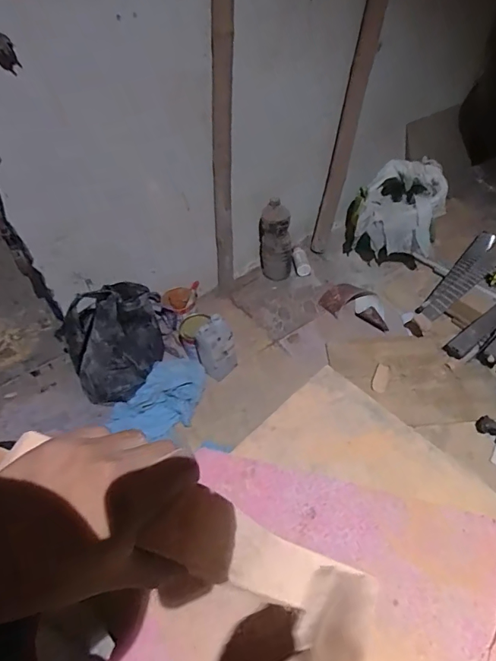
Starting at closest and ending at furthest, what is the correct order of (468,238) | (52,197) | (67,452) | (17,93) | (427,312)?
(67,452) < (17,93) < (52,197) < (427,312) < (468,238)

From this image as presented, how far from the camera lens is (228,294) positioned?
1.600 metres

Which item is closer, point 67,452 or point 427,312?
point 67,452

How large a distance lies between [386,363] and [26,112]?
1.110 m

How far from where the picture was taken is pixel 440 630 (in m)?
0.528

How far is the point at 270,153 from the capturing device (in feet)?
5.058

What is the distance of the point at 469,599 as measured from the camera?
0.545m

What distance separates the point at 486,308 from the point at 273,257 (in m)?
0.749

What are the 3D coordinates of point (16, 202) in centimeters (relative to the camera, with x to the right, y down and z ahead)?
(-54.2, -30.8, 110.6)

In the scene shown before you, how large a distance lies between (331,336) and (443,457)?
0.721 metres

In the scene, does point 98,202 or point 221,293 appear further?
point 221,293

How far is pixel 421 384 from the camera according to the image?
123.4cm

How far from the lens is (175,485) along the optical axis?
0.288m

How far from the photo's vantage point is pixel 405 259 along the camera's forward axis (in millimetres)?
1587

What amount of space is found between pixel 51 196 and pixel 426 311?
3.659 feet

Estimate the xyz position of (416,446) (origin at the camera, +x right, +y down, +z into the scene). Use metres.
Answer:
(0.285, 0.193, 0.696)

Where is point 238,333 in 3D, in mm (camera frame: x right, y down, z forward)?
(-19, 7, 1446)

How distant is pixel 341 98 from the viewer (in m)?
1.405

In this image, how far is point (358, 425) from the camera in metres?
0.739

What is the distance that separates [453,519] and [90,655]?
29.29 inches

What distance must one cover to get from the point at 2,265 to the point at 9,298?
0.137 metres

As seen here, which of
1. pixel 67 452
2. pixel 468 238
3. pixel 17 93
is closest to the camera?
pixel 67 452

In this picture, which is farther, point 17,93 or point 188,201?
point 188,201
